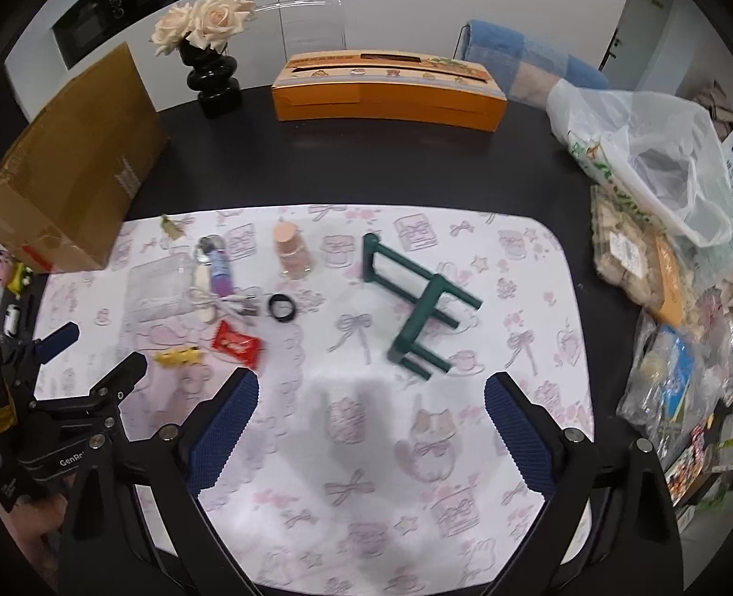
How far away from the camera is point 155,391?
0.22 meters

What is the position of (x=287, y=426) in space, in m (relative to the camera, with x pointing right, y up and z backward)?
(-0.066, -0.108, -0.219)

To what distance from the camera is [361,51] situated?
354 millimetres

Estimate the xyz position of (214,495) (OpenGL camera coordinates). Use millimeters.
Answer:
(-138, -179, -190)

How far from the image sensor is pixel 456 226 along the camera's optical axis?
0.970 ft

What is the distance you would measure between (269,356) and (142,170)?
0.38 metres

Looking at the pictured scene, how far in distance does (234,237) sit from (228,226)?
2.1 cm

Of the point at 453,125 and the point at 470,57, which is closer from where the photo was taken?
the point at 453,125

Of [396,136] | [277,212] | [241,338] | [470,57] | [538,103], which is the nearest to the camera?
[241,338]

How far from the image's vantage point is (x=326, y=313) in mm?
257

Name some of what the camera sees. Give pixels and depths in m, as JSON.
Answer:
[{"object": "green toy chair", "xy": [417, 307], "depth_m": 0.192}, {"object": "small peach-capped bottle", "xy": [291, 250], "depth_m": 0.231}]

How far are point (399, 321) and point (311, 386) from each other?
3.76 inches

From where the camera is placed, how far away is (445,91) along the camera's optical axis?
313 mm

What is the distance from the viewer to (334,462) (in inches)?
8.21

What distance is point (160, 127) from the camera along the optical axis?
1.095 feet

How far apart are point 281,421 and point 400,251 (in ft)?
0.63

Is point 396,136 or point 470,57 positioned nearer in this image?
point 396,136

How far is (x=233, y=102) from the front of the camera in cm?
38.5
